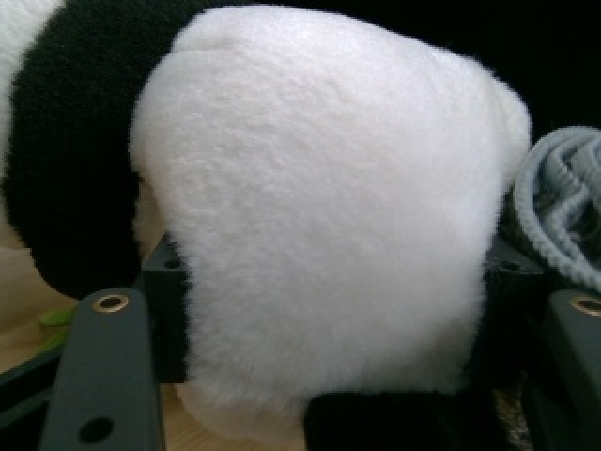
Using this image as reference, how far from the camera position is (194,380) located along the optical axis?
79mm

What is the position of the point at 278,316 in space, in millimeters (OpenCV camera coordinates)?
(-4, 17, 75)

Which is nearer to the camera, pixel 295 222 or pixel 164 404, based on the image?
pixel 295 222

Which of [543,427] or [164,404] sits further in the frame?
[164,404]

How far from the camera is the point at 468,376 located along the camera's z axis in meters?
0.08

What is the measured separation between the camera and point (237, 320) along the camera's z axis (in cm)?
7.5

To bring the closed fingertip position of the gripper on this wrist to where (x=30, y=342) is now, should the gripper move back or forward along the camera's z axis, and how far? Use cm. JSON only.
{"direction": "forward", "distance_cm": 5.9}

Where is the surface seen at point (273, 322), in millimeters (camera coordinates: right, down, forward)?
(-5, 18, 75)

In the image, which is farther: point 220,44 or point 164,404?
point 164,404

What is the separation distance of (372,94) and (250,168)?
0.99 inches

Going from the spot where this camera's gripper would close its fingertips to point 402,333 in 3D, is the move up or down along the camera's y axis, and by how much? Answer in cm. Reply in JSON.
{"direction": "down", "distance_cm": 1.8}

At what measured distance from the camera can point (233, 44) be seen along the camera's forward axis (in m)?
0.07

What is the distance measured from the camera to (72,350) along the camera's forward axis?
0.06 m

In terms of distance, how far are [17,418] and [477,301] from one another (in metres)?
0.08

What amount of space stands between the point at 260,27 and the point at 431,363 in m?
0.07

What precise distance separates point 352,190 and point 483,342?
40mm

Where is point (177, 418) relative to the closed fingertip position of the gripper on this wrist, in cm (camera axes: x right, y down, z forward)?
(-5.8, 8.3, 6.4)

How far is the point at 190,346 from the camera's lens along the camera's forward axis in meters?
0.08

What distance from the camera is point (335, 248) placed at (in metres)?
0.07

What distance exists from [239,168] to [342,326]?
0.03m

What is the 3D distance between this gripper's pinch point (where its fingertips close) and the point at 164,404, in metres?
0.12

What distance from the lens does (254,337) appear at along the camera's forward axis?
0.247 ft

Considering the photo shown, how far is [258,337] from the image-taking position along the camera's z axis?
0.07m

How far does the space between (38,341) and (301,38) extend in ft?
0.57

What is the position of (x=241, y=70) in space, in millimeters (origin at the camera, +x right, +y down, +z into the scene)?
(-11, -28, 74)
